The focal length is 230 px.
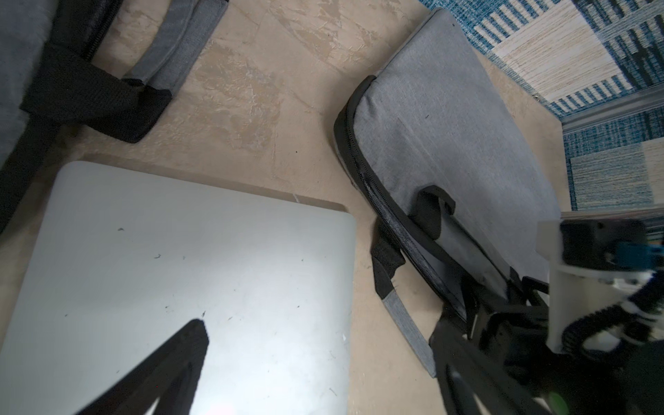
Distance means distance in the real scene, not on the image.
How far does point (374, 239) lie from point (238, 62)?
204 millimetres

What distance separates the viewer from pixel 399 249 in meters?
0.249

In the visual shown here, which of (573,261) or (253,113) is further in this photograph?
(253,113)

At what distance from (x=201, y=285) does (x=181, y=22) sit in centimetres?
18.9

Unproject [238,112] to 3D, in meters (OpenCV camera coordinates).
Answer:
(-0.073, -0.073, 0.200)

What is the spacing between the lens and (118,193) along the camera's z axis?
146 mm

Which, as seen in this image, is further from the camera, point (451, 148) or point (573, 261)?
point (451, 148)

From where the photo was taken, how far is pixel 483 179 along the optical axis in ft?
0.981

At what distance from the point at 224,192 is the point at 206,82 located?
3.54 inches

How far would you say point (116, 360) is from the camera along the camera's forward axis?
5.29 inches

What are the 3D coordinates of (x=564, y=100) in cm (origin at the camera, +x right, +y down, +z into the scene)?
(56.4, -22.3, 54.1)

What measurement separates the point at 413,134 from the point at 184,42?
22.4 centimetres

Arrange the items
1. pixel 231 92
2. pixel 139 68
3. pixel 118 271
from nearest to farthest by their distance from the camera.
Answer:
1. pixel 118 271
2. pixel 139 68
3. pixel 231 92

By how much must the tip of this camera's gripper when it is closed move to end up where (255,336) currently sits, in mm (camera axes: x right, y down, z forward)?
(-50, 41, 75)

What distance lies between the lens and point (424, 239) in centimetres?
22.3

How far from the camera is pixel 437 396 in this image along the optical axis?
0.249 m

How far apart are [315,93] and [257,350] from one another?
22.1 centimetres

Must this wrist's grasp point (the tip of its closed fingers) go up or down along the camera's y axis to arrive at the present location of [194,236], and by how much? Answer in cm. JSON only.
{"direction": "up", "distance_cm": 2.9}

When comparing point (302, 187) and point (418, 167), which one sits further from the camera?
point (418, 167)

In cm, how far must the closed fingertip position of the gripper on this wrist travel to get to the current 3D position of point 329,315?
11.2

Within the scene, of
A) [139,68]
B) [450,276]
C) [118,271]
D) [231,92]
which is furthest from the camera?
[450,276]

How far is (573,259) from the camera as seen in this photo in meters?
0.149

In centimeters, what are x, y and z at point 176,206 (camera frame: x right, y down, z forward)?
(-10.1, 0.3, 15.9)

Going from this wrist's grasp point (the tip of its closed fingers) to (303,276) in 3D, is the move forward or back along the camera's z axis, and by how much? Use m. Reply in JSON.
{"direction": "forward", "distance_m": 0.099}

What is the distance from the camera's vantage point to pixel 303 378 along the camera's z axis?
18.2cm

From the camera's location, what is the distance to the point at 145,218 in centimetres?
15.0

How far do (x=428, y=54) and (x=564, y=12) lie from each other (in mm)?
311
